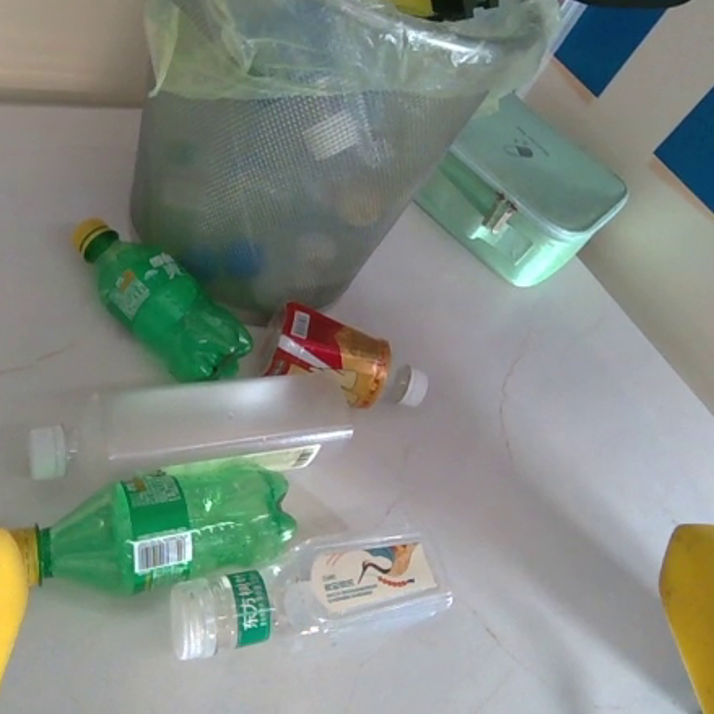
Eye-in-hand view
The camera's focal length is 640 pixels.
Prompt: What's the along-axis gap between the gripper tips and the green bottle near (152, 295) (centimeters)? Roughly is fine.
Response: 34

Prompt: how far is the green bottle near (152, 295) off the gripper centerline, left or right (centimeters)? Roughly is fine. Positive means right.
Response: -13

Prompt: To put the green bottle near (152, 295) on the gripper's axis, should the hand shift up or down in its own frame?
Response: down

